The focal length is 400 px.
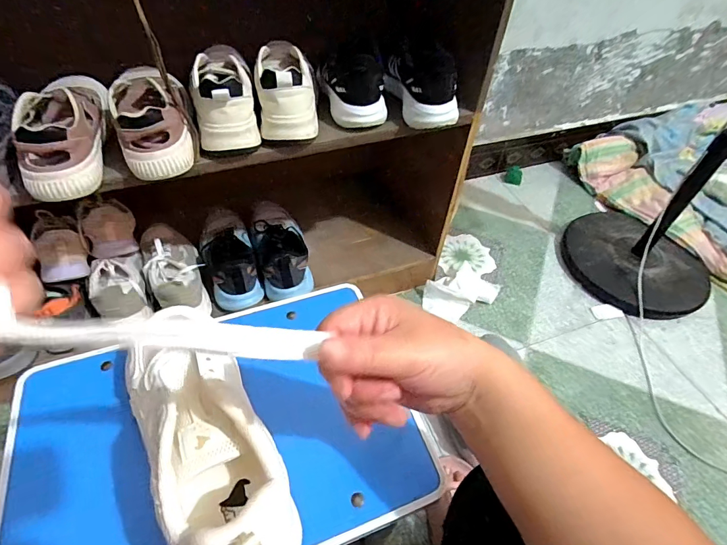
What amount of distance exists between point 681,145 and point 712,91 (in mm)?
340

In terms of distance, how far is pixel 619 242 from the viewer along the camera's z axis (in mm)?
1094

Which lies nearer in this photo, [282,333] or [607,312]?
[282,333]

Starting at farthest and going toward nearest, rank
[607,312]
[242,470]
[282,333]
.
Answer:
[607,312] → [242,470] → [282,333]

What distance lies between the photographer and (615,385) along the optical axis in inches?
34.30

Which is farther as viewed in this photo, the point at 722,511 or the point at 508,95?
the point at 508,95

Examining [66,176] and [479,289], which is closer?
[66,176]

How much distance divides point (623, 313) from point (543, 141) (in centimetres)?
66.8

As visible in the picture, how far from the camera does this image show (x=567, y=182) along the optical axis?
4.562 feet

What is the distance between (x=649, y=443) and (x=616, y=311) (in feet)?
1.080

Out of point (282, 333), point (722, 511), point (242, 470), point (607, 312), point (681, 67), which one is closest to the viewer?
point (282, 333)

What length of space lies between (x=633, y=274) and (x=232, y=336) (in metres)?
1.087

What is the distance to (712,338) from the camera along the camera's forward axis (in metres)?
0.969

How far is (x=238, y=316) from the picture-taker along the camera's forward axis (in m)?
0.427

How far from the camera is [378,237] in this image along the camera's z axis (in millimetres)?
985

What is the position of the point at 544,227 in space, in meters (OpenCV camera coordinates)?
(0.549, -0.137, 1.221)

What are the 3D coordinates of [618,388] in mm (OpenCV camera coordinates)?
(548, 250, 868)

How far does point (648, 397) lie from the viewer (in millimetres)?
862

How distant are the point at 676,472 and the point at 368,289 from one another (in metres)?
0.699

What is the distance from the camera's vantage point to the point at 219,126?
55.6 cm

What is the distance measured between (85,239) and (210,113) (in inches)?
16.19

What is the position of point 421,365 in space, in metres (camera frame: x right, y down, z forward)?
(0.031, 0.051, 0.219)

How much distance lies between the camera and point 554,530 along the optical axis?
0.236m
